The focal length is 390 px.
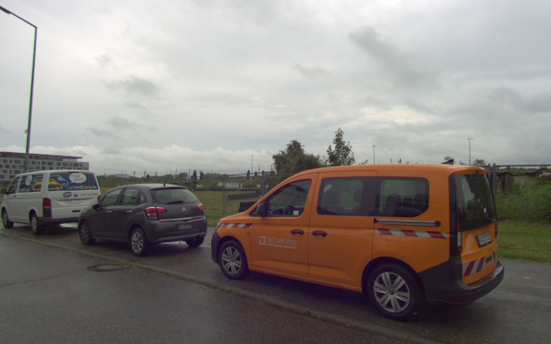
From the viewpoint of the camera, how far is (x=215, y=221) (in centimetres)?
612

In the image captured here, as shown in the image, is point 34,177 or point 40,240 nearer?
point 40,240

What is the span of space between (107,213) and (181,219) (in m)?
1.99

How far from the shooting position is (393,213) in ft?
14.5

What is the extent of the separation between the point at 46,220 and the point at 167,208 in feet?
18.1

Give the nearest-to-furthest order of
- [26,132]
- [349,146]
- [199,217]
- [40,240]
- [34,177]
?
[199,217], [40,240], [34,177], [26,132], [349,146]

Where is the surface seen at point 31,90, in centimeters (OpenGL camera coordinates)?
(-1068, 349, -1687)

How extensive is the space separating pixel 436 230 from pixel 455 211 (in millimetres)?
267

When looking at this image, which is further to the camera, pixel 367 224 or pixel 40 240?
pixel 40 240

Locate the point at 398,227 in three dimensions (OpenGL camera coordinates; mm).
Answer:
(1380, -609, -4384)

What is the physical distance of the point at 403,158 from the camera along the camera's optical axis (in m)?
4.94

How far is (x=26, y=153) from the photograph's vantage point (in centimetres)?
1683

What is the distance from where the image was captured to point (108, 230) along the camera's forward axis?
8858 mm

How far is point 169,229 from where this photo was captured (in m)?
8.19

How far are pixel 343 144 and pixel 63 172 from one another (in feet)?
55.8

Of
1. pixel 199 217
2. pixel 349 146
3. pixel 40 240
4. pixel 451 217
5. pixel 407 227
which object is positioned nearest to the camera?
pixel 451 217

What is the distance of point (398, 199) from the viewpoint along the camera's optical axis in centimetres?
447

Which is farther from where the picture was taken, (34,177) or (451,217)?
(34,177)

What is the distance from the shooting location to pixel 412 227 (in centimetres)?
431

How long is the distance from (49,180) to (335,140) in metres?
16.8

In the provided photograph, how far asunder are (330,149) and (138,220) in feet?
56.1

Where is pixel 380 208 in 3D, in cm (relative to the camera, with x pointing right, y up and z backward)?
(123, -42, -458)

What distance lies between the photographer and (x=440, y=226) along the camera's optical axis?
407 centimetres
